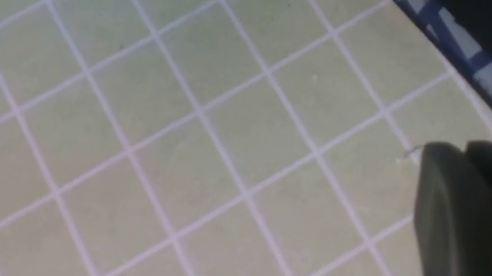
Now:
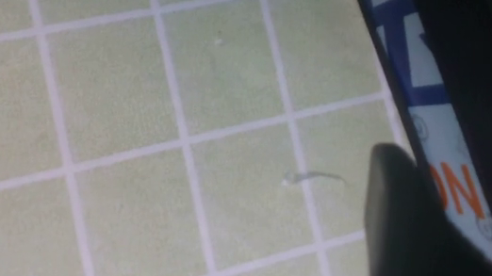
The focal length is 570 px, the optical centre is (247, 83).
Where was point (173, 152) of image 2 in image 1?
[310, 162]
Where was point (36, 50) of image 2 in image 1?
[201, 124]
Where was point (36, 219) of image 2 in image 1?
[237, 234]
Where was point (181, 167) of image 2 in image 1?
[319, 171]
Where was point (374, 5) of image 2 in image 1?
[417, 12]
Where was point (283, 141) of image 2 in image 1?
[386, 131]
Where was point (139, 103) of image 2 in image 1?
[276, 136]
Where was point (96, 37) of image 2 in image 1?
[234, 103]
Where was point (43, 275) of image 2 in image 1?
[254, 270]
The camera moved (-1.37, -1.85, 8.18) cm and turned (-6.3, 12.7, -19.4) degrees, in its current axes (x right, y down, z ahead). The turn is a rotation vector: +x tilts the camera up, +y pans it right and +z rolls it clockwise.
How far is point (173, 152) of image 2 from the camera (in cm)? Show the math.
Match in image 1: (310, 162)
Lens distortion: small
Corrected for the turn = (310, 162) rotated by (6.3, -12.7, 19.4) degrees = (166, 95)
Parallax in y = 95 - 152 = -57 px
Pixels from centre = 95 - 83 = 12 px
Depth = (focal length * move down - pixels from centre * move ahead) / parallax = (570 * (-1.85) - 12 * 8.18) / (-57) = (-1054.5 - 98.16) / (-57) = -1152.66 / (-57) = 20.2 cm
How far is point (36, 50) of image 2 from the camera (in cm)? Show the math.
Match in image 1: (201, 124)
Lens distortion: small
Corrected for the turn = (201, 124) rotated by (6.3, -12.7, 19.4) degrees = (71, 22)
Parallax in x = 71 - 36 = 35 px
Pixels from centre = 71 - 247 = -176 px
Depth = (focal length * move right - pixels from centre * move ahead) / parallax = (570 * (-1.37) - (-176) * 8.18) / 35 = (-780.9 - (-1439.68)) / 35 = 658.78 / 35 = 18.8 cm
